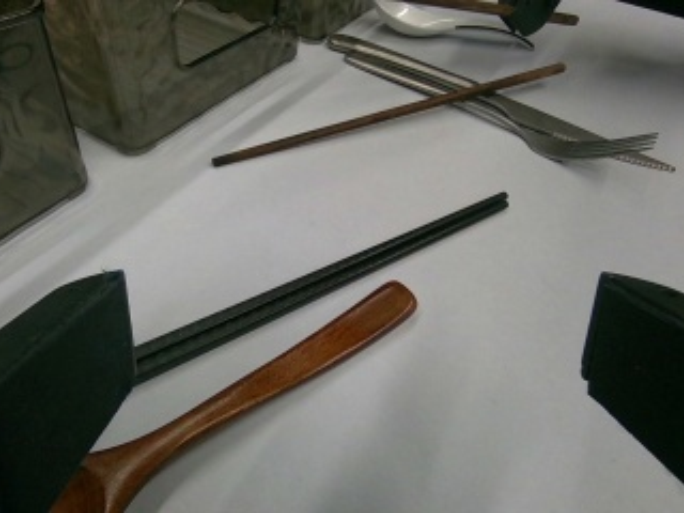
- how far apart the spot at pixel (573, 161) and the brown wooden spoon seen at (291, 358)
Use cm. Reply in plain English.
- Taking depth into account, the spot at pixel (573, 161) and the brown wooden spoon seen at (291, 358) are 21.2 cm apart.
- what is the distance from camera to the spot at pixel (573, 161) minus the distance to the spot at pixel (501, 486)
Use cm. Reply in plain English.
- Relative to the spot at pixel (501, 486), the spot at pixel (573, 161) is further back by 12.8 cm.
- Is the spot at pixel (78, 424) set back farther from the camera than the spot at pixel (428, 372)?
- no
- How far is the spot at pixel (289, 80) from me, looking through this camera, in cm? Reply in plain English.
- The depth of the spot at pixel (289, 80) is 28.9 cm.
